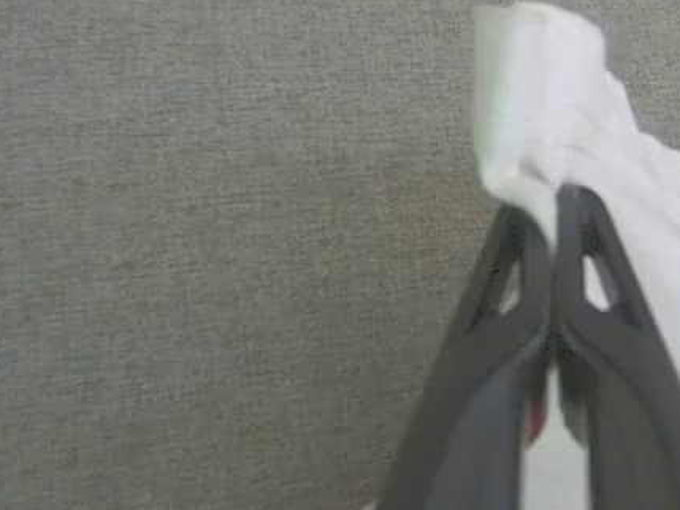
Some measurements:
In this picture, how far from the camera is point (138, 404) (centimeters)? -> 19.6
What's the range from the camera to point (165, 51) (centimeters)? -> 20.9
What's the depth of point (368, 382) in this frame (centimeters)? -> 19.8
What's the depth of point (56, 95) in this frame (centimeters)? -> 20.6
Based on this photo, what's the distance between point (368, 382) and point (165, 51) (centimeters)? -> 9.9
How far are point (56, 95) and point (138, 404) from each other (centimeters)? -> 7.8
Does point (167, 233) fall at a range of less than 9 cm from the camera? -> Nope
